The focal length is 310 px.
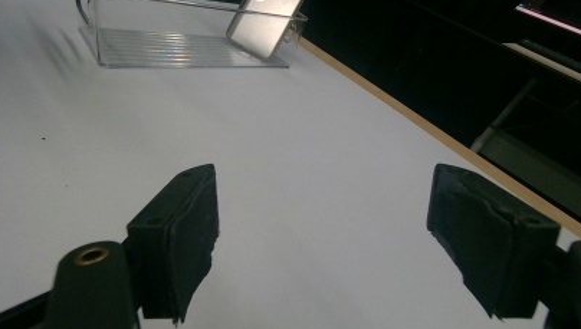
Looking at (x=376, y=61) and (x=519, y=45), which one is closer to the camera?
(x=519, y=45)

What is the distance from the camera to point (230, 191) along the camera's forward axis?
0.781ft

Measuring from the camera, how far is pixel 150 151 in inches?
9.57

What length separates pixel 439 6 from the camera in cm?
141.4

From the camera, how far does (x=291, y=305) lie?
0.184 meters

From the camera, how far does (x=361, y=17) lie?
4.810ft

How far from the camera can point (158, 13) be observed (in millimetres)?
311

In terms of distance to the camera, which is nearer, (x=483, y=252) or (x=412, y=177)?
(x=483, y=252)

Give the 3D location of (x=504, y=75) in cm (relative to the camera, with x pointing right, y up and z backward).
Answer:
(99.4, 41.5, -142.6)

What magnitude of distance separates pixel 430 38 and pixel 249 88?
1400 millimetres

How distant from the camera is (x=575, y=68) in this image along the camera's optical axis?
1125mm

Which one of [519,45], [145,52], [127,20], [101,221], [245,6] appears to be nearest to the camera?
[101,221]

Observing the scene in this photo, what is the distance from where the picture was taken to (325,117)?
1.250ft

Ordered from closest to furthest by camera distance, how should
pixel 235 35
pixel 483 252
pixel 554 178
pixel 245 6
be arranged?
pixel 483 252 < pixel 235 35 < pixel 245 6 < pixel 554 178

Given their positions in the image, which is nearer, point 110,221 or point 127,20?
point 110,221

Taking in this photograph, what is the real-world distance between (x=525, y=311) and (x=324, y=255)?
0.517ft

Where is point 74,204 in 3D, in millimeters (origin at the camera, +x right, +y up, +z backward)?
(-131, -24, -190)

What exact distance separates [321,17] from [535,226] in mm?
1638

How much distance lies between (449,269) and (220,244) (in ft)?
0.593

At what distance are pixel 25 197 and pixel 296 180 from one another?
0.183 metres

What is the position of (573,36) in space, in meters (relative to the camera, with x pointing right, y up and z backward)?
(1.153, 0.522, -1.248)

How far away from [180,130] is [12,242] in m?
0.140

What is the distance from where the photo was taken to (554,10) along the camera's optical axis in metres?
1.252
